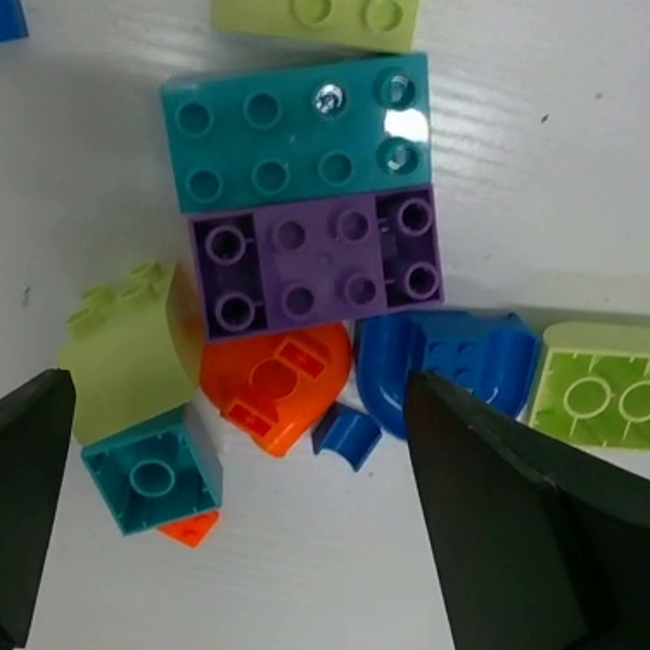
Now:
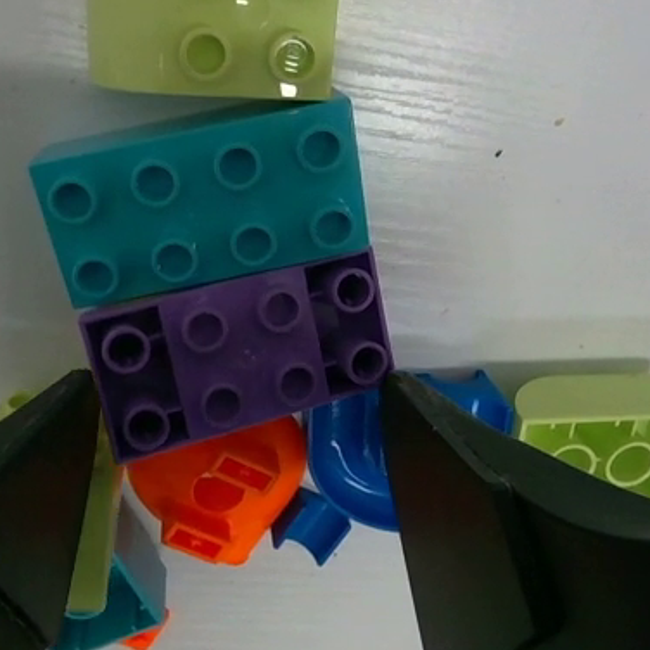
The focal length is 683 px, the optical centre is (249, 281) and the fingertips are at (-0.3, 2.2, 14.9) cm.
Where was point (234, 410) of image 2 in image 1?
[308, 306]
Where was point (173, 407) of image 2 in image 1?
[258, 299]
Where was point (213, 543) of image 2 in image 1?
[264, 422]
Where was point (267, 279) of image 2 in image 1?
[344, 201]
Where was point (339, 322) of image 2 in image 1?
[398, 251]
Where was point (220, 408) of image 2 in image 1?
[297, 303]
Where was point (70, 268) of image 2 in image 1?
[184, 175]
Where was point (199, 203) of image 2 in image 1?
[296, 129]
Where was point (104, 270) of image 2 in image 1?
[212, 180]
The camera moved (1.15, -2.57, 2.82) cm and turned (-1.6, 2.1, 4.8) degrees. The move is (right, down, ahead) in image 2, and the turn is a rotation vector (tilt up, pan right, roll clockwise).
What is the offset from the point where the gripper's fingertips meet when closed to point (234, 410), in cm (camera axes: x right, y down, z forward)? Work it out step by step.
Same point in image 1: (308, 306)
Lens distortion: small
With the camera's turn undone = (308, 306) rotated by (1.6, -2.1, -4.8) degrees = (284, 283)
Disparity in y = 283 - 410 = -127 px
Pixels from centre = 283 - 281 = 2 px
Depth = (focal length * move down - pixels from centre * move ahead) / disparity = (683 * (-2.57) - 2 * 2.82) / (-127) = (-1755.31 - 5.64) / (-127) = -1760.95 / (-127) = 13.9 cm
Right of the camera = (x - centre x) * depth / focal length = (234 - 249) * 13.9 / 683 = -0.3 cm
Down from the camera = (y - centre y) * depth / focal length = (410 - 281) * 13.9 / 683 = 2.6 cm
From the fingertips = (right, down, depth) - fingertips = (-0.3, 2.6, 13.9) - (-0.3, 2.2, 14.9) = (0.0, 0.4, -1.0) cm
Between the fingers? yes
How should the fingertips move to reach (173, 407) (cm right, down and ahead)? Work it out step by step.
Same point in image 1: (258, 299)
Lens distortion: small
With the camera's turn undone = (258, 299) rotated by (1.6, -2.1, -4.8) degrees = (234, 280)
Disparity in y = 280 - 407 = -127 px
Pixels from centre = 280 - 281 = -1 px
Depth = (focal length * move down - pixels from centre * move ahead) / disparity = (683 * (-2.57) - (-1) * 2.82) / (-127) = (-1755.31 - (-2.82)) / (-127) = -1752.49 / (-127) = 13.8 cm
Right of the camera = (x - centre x) * depth / focal length = (173 - 249) * 13.8 / 683 = -1.5 cm
Down from the camera = (y - centre y) * depth / focal length = (407 - 281) * 13.8 / 683 = 2.5 cm
From the fingertips = (right, down, depth) - fingertips = (-1.5, 2.5, 13.8) - (-0.3, 2.2, 14.9) = (-1.2, 0.3, -1.1) cm
Between the fingers? yes
